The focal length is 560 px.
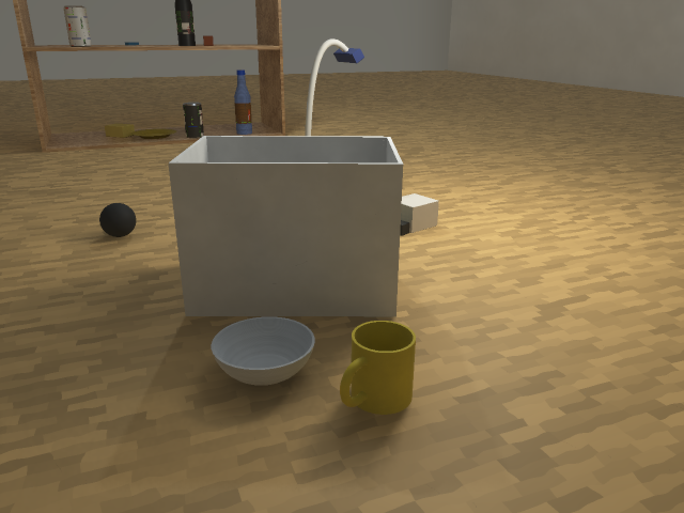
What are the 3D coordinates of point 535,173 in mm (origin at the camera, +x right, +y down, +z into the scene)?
(557, -238, 1605)

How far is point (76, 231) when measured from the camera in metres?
1.128

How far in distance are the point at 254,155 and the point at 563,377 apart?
1.845ft

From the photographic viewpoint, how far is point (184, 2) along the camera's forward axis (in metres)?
1.958

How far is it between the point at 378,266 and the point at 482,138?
4.987ft

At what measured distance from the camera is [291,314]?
0.795 m

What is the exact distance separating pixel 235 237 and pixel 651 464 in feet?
1.760

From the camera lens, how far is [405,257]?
100.8cm

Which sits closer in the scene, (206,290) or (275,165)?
(275,165)

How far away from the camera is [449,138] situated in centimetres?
212.8

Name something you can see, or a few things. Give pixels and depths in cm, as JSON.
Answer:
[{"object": "mug", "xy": [379, 370], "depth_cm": 57.3}, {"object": "ball", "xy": [118, 219], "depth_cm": 105.9}, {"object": "bowl", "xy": [263, 350], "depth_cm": 69.7}, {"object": "box", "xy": [419, 212], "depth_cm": 112.1}]

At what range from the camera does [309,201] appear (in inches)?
28.85

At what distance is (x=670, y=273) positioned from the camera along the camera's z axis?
94.6 centimetres

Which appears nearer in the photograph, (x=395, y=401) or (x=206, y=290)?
(x=395, y=401)

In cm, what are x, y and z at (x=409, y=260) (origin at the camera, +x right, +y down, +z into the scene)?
(12.1, 0.7, 99.4)

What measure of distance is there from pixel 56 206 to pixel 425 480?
1.114 meters

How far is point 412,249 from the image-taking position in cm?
104.2

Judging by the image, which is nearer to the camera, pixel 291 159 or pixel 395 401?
pixel 395 401
